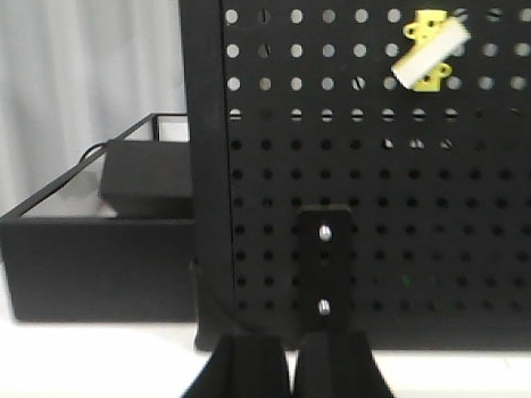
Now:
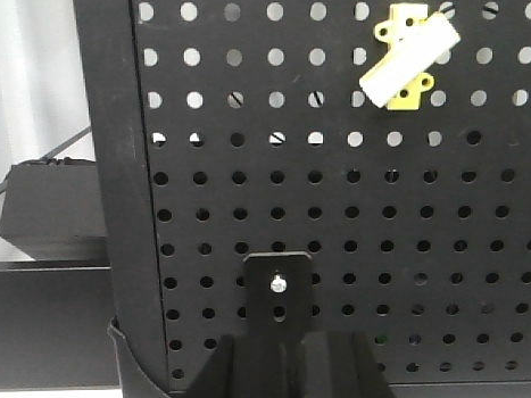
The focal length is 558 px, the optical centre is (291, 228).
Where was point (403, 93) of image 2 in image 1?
[426, 79]
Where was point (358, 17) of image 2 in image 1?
[392, 20]
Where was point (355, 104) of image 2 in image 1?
[388, 87]
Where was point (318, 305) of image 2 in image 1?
[356, 251]
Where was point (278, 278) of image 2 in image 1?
[324, 228]
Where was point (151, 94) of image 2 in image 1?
[232, 79]
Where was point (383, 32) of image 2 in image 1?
[411, 31]
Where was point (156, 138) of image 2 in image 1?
[234, 113]
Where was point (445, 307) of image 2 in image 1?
[459, 255]
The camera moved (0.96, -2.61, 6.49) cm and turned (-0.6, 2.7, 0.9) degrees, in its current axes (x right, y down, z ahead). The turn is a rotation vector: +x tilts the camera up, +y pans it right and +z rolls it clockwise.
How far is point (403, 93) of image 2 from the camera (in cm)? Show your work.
Same point in image 1: (426, 79)
Lens distortion: small
With the camera's turn undone = (426, 79) rotated by (0.6, -2.7, -0.9) degrees = (396, 72)
Parallax in y = 72 - 93 = -21 px
Pixels from centre = 72 - 228 = -156 px
Depth = (focal length · move down - pixels from centre · move ahead) / parallax = (558 · (-2.61) - (-156) · 6.49) / (-21) = (-1456.38 - (-1012.44)) / (-21) = -443.94 / (-21) = 21.1 cm
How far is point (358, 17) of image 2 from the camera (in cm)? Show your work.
Same point in image 1: (392, 20)
Lens distortion: small
With the camera's turn undone = (392, 20) rotated by (0.6, -2.7, -0.9) degrees = (362, 14)
Parallax in x = 362 - 358 = 4 px, too small to triangulate
Depth by eye ≈ 20.9 cm
